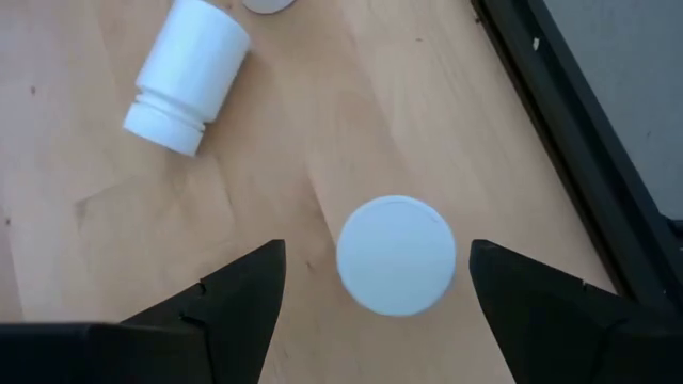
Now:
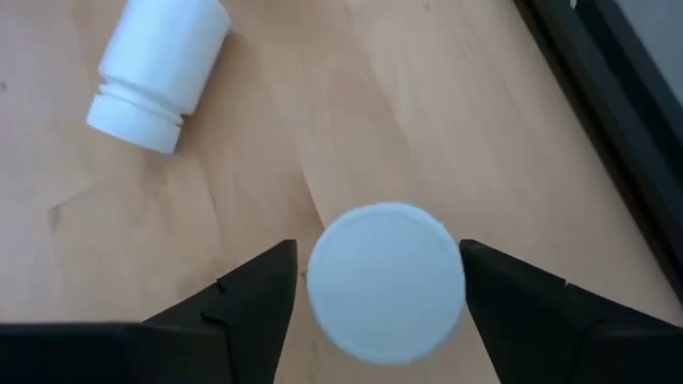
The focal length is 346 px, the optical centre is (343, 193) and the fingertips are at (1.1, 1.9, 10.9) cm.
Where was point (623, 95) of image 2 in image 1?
[573, 121]
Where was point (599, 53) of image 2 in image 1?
[554, 87]
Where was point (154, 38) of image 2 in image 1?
[185, 56]
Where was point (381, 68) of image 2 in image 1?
[379, 89]
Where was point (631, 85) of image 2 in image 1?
[578, 114]
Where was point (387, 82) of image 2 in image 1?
[385, 101]
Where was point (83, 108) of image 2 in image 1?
[119, 114]
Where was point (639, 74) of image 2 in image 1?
[584, 105]
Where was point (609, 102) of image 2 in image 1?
[562, 127]
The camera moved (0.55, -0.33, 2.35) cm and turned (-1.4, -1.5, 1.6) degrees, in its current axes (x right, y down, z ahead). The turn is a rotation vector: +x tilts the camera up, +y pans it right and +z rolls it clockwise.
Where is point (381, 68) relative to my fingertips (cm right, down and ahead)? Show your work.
Same point in image 1: (379, 89)
Lens distortion: small
With the camera's turn undone = (379, 89) rotated by (1.4, 1.5, -1.6) degrees = (385, 78)
Shift in y = 78 - 68 = 10 px
Pixels from centre = 78 - 193 = -115 px
Depth = (focal length * move down - pixels from centre * move ahead) / shift = (346 * (-0.33) - (-115) * 2.35) / 10 = (-114.18 - (-270.25)) / 10 = 156.07 / 10 = 15.6 cm
Right of the camera = (x - centre x) * depth / focal length = (381 - 343) * 15.6 / 346 = 1.7 cm
Down from the camera = (y - centre y) * depth / focal length = (68 - 193) * 15.6 / 346 = -5.6 cm
Offset = (right, down, depth) - fingertips = (1.7, -5.6, 15.6) - (1.1, 1.9, 10.9) = (0.6, -7.5, 4.7) cm
Between the fingers? no
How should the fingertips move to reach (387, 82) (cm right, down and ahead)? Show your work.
Same point in image 1: (385, 101)
Lens distortion: small
With the camera's turn undone = (385, 101) rotated by (1.4, 1.5, -1.6) degrees = (392, 90)
Shift in y = 90 - 82 = 8 px, too small to triangulate
Depth by eye ~ 15.0 cm
Right of the camera = (x - centre x) * depth / focal length = (387 - 343) * 15.0 / 346 = 1.9 cm
Down from the camera = (y - centre y) * depth / focal length = (82 - 193) * 15.0 / 346 = -4.8 cm
Offset = (right, down, depth) - fingertips = (1.9, -4.8, 15.0) - (1.1, 1.9, 10.9) = (0.8, -6.7, 4.1) cm
Between the fingers? no
